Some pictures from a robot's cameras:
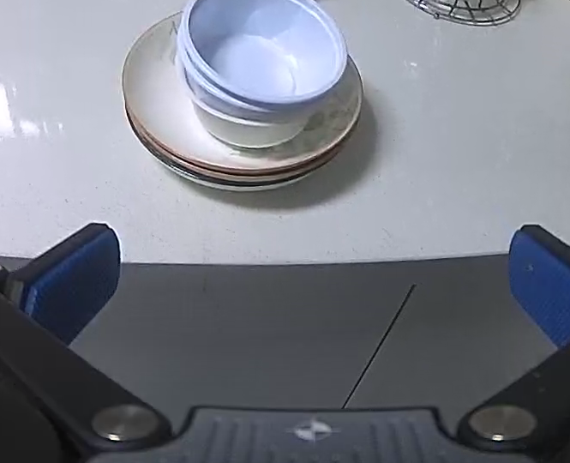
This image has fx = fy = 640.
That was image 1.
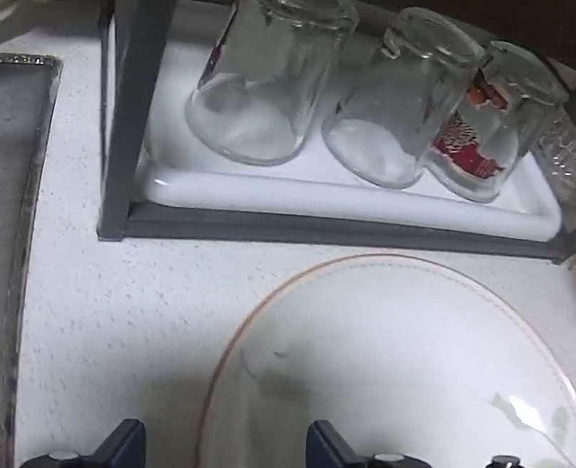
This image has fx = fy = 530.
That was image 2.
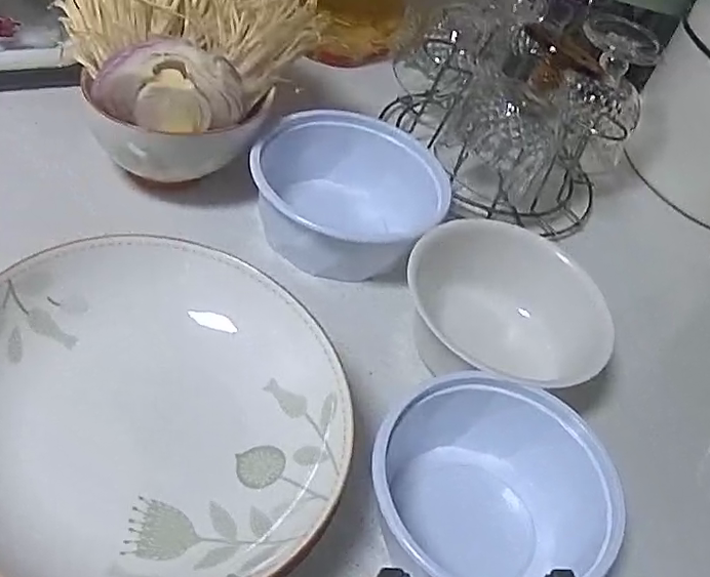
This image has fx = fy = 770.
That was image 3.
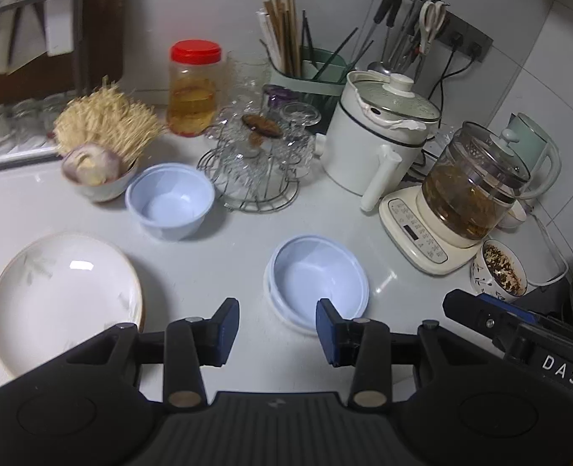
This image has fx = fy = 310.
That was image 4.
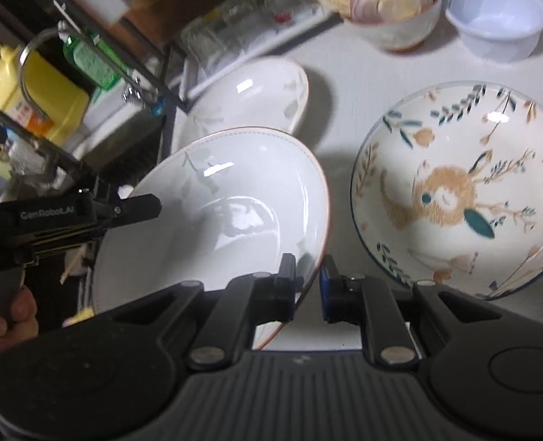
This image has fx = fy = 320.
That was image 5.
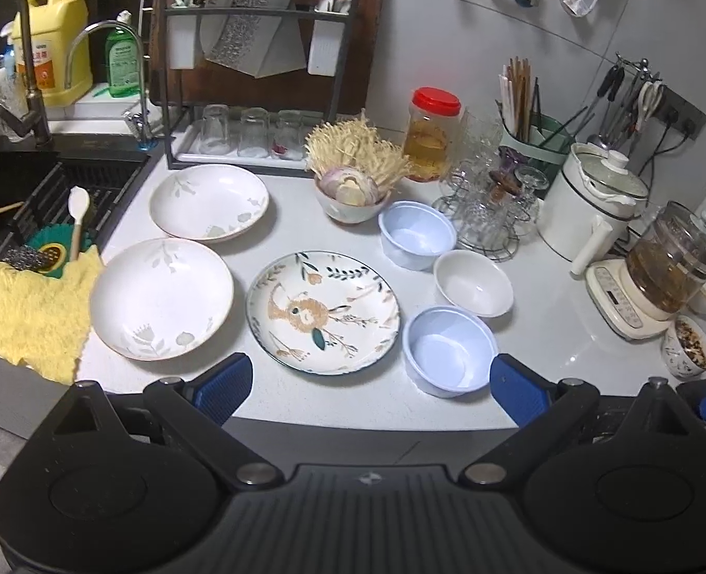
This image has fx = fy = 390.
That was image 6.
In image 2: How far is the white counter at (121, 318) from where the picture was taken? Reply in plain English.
Approximately 7.5 inches.
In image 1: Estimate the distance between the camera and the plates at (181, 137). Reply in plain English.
Approximately 18.6 inches.
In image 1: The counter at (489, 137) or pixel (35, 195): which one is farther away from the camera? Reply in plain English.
the counter at (489, 137)
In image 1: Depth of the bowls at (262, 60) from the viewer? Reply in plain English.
Approximately 18.8 inches.
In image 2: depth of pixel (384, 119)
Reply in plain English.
It's 11.3 inches away.
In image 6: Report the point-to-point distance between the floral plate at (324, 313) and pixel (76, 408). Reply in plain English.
roughly 16.0 inches
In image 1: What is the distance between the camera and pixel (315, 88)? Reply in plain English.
About 16.5 inches.
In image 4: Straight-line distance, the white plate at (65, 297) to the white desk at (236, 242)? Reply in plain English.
About 9.4 inches.
